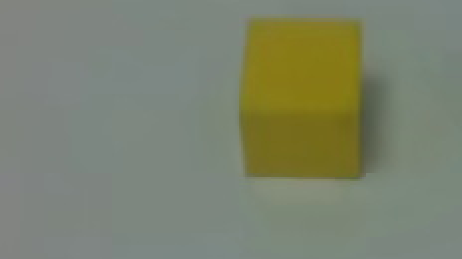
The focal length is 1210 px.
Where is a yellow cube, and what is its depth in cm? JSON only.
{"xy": [301, 62], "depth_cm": 39.7}
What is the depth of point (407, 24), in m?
0.46
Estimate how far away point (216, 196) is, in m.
0.41
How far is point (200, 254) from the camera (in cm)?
39.5
